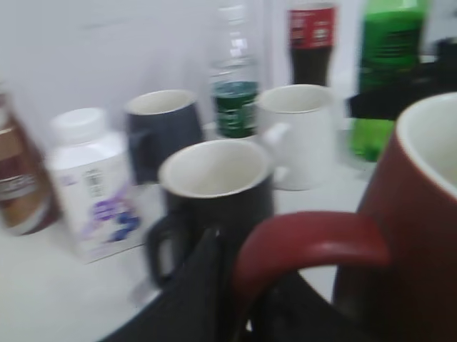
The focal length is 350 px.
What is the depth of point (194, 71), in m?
0.509
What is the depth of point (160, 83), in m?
0.484
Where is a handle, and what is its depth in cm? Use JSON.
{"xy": [168, 240], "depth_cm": 23.2}
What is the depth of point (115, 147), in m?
0.283
